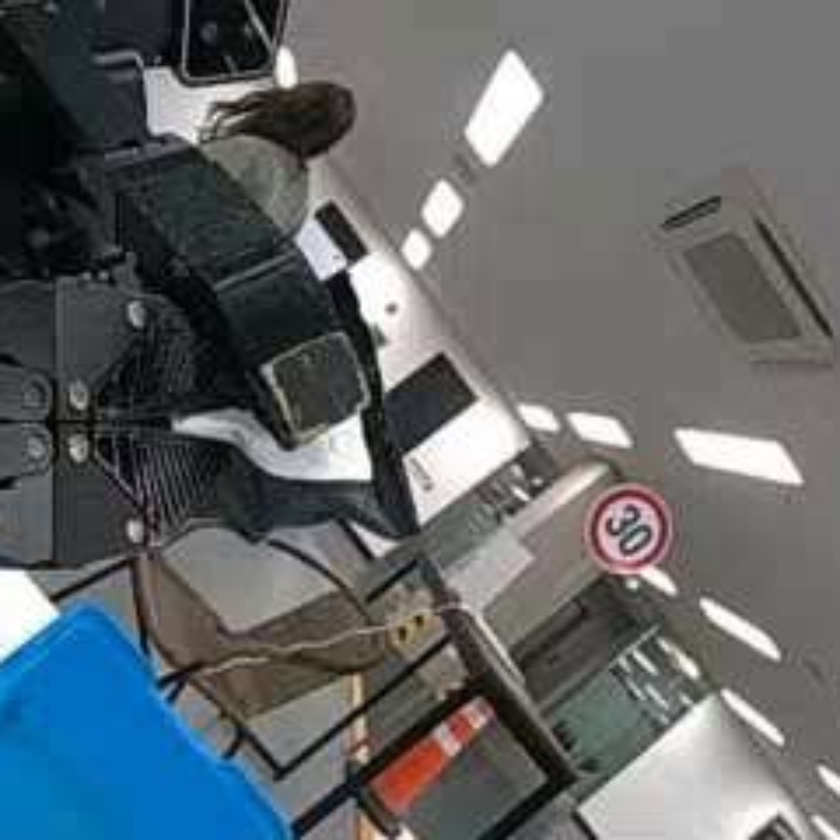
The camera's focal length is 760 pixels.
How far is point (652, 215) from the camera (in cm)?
362.3
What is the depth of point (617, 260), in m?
4.210
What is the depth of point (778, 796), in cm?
825.5
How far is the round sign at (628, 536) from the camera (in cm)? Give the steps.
Physical span ≈ 43.6 cm
Opposite edges: (628, 484), (628, 572)
Apparent span = 572 − 484 = 88 px
Depth = focal length × physical span / apparent span = 760 × 43.6 / 88 = 376.5 cm
